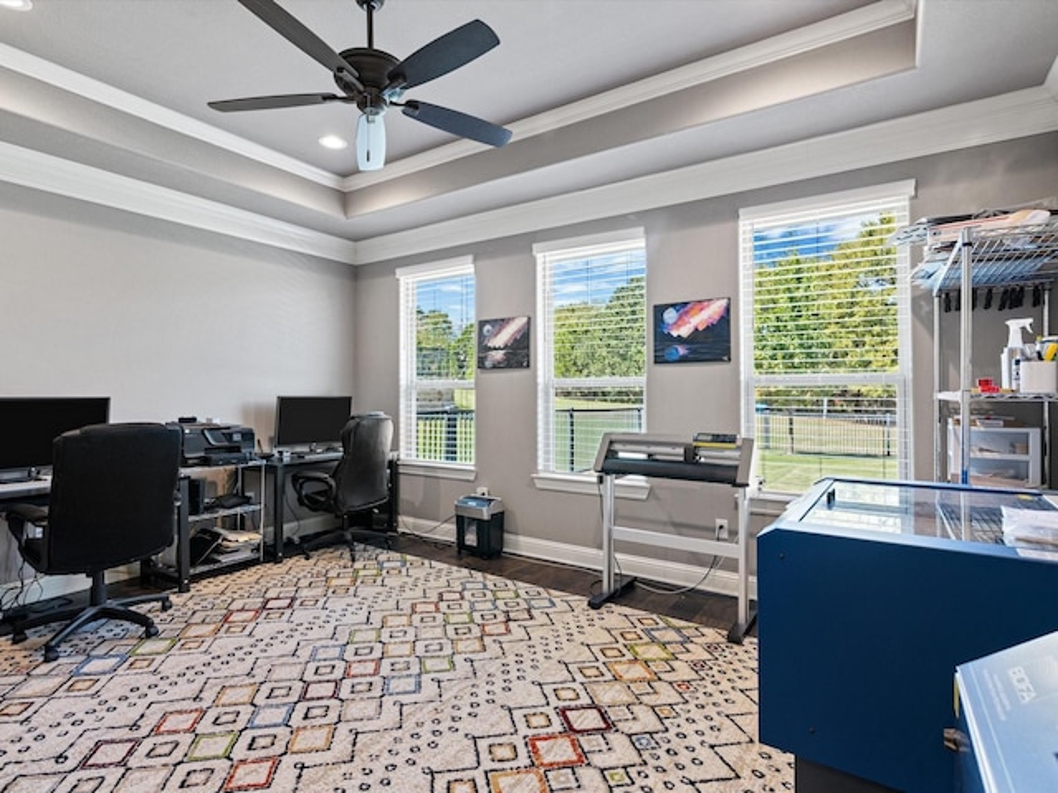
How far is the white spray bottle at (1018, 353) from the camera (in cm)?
237.7
